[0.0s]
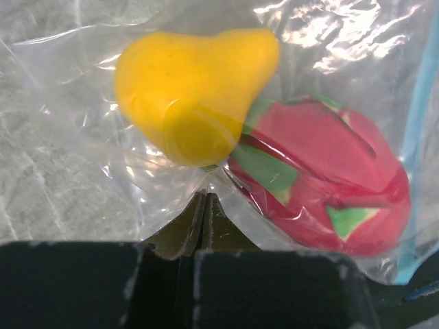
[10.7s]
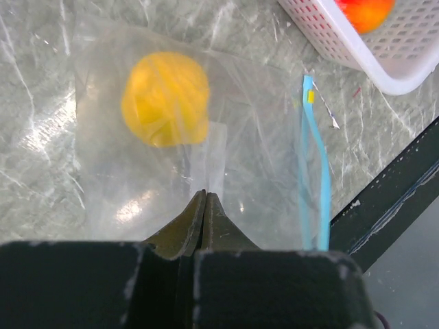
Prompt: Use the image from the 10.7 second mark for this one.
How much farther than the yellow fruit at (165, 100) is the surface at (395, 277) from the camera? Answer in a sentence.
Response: The gap is 231 millimeters.

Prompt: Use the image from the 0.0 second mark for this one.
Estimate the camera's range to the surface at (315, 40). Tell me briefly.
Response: Maybe 197 millimeters.

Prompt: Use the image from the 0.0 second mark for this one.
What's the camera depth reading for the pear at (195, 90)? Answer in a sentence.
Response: That's 122 millimeters.

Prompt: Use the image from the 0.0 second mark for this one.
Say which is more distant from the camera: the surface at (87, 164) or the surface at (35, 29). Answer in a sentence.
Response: The surface at (87, 164) sits farther back.

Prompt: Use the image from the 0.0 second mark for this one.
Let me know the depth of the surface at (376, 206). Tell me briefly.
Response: Roughly 155 millimeters.

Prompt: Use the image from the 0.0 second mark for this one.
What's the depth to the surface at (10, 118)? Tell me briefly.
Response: About 189 millimeters.

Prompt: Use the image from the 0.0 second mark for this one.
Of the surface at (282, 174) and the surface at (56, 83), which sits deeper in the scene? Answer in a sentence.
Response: The more distant is the surface at (56, 83).

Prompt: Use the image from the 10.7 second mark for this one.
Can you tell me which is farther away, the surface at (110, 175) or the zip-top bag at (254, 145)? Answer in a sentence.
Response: The zip-top bag at (254, 145) sits farther back.

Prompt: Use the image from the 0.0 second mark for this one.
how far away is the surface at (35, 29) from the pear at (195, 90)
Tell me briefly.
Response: 129 millimeters or so.

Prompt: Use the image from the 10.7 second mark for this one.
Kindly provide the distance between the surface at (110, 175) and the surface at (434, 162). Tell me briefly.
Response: About 482 millimeters, straight-line.

